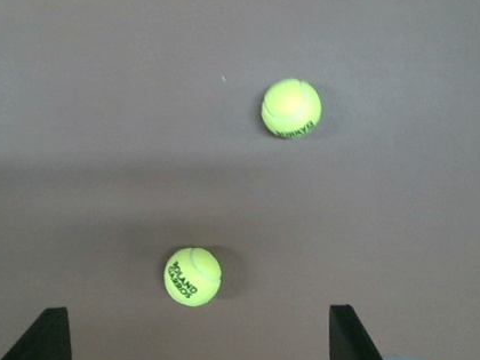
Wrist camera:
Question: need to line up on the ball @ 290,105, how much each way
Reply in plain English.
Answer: The gripper is lined up with the ball @ 290,105 once it moves 82 millimeters to the right and 74 millimeters up.

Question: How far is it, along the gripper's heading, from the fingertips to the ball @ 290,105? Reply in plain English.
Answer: The along-axis distance from the fingertips to the ball @ 290,105 works out to 333 millimeters.

